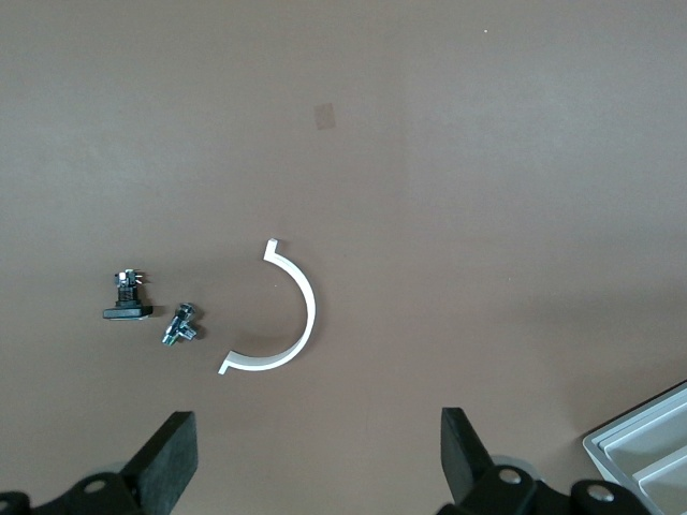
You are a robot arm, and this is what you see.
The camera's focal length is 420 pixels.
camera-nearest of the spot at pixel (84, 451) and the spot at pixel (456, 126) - The spot at pixel (456, 126)
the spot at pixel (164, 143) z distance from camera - 52 cm
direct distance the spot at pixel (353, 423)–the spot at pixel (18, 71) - 62 cm
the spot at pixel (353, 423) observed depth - 58 cm
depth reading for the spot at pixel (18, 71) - 51 cm
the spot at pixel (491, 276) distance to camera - 54 cm
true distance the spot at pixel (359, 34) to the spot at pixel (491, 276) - 34 cm
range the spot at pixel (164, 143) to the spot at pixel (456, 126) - 36 cm
